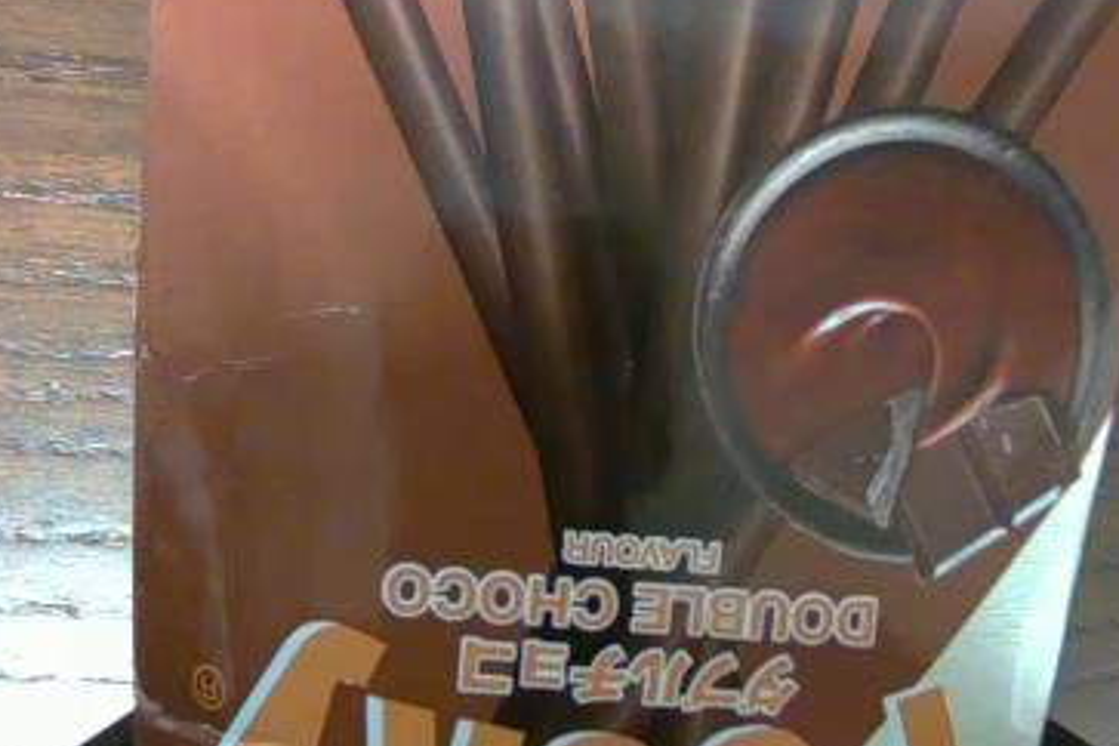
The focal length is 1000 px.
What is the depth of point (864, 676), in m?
0.07
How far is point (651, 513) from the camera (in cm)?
7.2
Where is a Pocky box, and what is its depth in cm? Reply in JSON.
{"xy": [661, 140], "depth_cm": 7.0}
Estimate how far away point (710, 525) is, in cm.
7.2
